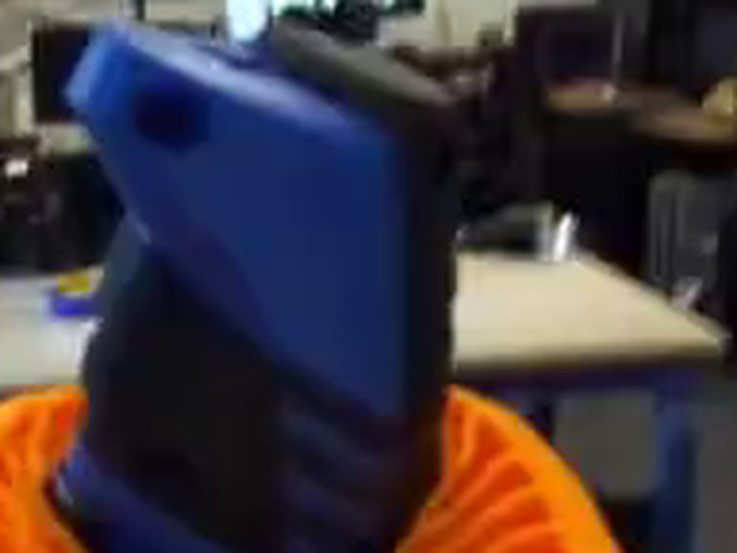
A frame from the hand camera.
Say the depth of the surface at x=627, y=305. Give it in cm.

252.2 cm

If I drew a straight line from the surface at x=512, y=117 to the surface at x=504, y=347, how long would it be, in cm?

377.4 cm

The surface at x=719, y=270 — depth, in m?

5.183 m

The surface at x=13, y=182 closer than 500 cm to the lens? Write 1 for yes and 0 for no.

1

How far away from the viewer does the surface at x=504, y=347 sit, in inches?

89.4 in

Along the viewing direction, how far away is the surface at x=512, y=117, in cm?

594.6 cm

